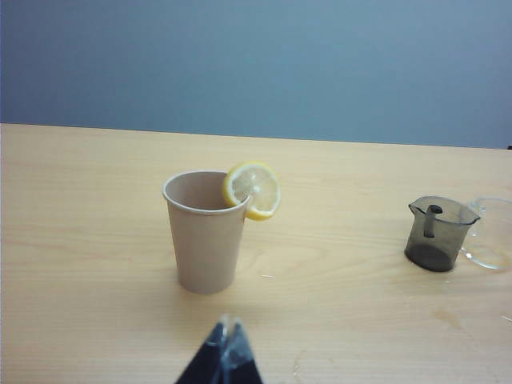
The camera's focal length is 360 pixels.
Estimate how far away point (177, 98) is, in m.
0.688
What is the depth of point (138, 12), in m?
0.622
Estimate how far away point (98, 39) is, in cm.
63.7
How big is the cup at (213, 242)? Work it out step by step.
Physical span ≈ 11.1 cm
Endpoints: (200, 170), (222, 289)
Apparent span = √((222 - 200)² + (289 - 170)²) = 121 px
